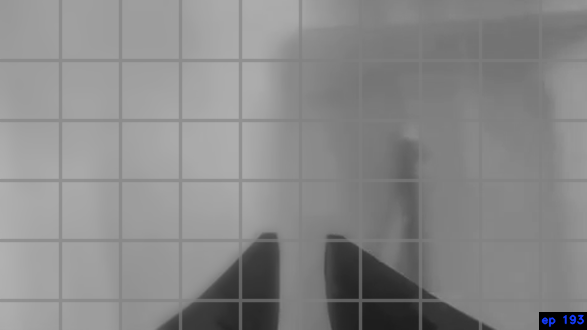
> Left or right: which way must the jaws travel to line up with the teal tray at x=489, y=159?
right
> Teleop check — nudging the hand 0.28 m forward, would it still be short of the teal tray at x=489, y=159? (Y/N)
N
